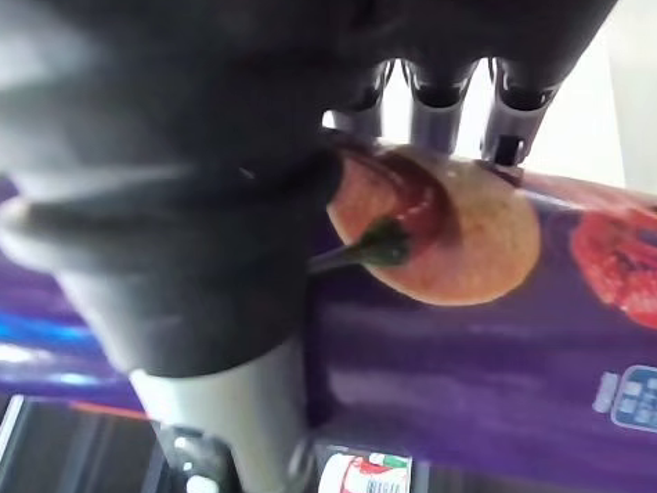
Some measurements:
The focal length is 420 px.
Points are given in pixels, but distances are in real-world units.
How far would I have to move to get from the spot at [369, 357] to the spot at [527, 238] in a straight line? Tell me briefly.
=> Close to 4.1 centimetres.
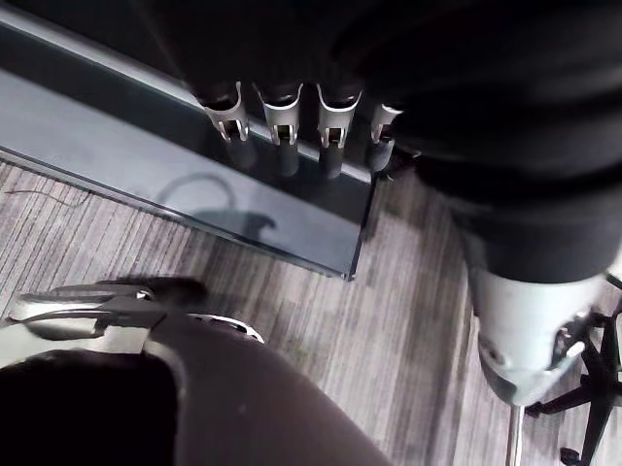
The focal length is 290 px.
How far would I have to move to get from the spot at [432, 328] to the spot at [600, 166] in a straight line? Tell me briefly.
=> Close to 85.2 centimetres.
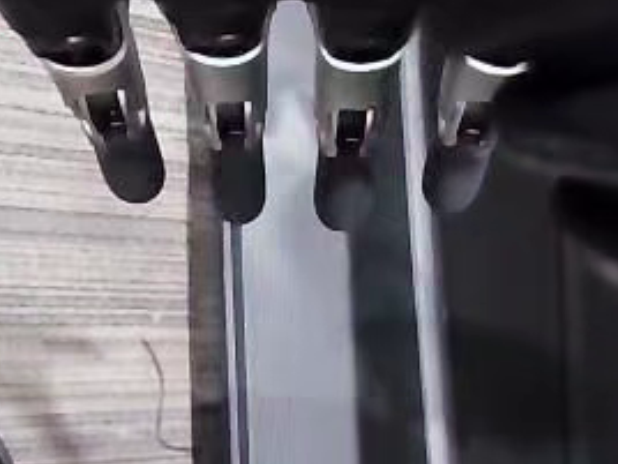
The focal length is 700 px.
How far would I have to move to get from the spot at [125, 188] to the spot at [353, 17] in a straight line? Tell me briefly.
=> Close to 7.3 centimetres.
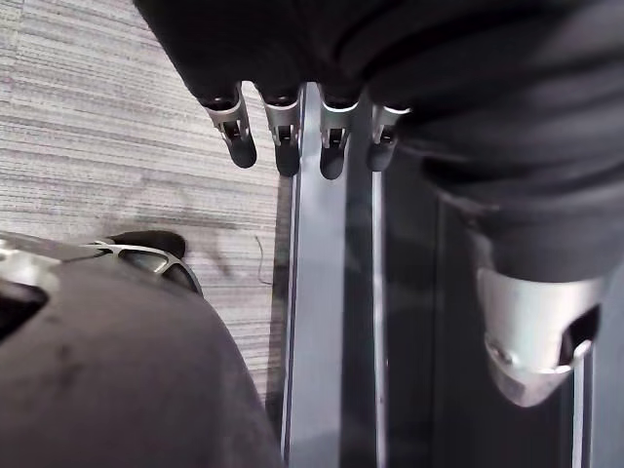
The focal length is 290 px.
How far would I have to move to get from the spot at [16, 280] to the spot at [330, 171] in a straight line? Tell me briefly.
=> Close to 16.8 centimetres.
